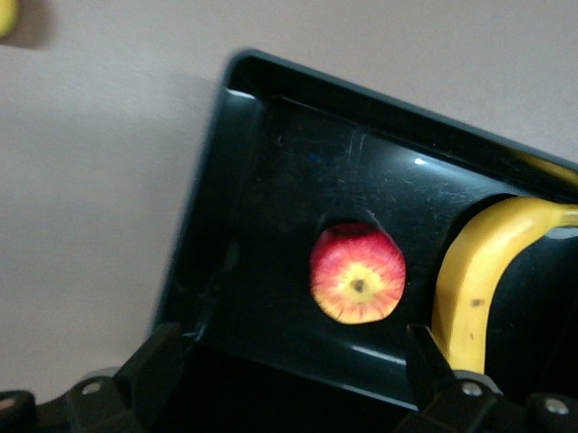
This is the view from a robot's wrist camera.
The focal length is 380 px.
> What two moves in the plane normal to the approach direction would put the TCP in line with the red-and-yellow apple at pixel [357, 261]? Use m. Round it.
right: 0.04 / up: 0.02
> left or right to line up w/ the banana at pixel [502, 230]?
right
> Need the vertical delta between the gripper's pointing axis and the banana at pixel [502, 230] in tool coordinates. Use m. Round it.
up: 0.03
